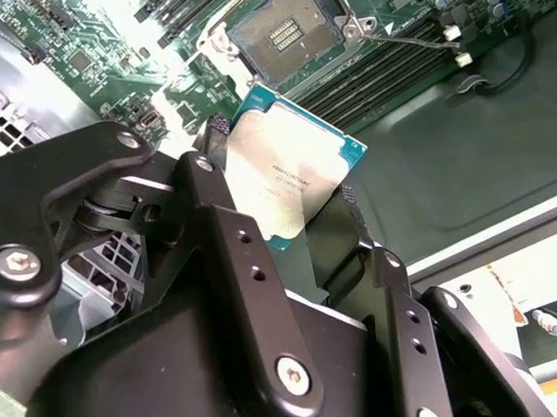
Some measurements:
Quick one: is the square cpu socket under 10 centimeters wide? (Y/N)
Y
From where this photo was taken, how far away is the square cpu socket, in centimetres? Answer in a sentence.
Its depth is about 27.0 centimeters.
